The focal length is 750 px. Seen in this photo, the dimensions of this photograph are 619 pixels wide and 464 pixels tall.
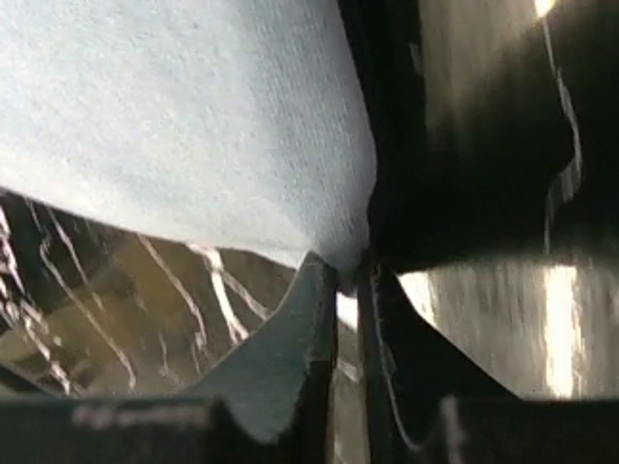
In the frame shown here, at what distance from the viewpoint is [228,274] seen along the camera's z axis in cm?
19.8

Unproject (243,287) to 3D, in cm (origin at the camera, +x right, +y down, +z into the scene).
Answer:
(-1.7, 1.4, 19.7)

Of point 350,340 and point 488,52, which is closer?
point 488,52

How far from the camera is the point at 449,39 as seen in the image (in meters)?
0.106

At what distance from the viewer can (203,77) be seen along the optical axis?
5.34 inches

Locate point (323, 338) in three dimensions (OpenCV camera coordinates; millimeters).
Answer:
(2, 15, 108)

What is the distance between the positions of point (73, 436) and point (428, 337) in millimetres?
70

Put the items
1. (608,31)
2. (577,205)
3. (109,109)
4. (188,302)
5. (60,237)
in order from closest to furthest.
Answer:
(608,31), (577,205), (109,109), (188,302), (60,237)

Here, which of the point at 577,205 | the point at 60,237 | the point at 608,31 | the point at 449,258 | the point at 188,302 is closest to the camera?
the point at 608,31

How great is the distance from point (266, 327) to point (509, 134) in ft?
0.150

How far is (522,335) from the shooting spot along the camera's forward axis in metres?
0.139

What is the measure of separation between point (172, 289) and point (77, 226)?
0.136 ft

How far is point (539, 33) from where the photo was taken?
0.096 m

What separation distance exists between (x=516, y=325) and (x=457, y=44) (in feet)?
0.189

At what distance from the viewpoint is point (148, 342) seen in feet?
0.886

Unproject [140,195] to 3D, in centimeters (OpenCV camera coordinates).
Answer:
(-4.0, -0.9, 18.1)

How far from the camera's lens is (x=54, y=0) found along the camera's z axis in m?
0.151

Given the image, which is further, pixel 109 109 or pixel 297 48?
pixel 109 109

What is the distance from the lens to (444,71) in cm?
11.1

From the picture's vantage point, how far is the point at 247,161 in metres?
0.143

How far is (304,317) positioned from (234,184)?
0.050 m

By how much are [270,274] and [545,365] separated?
7.1cm

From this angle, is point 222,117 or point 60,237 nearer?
point 222,117
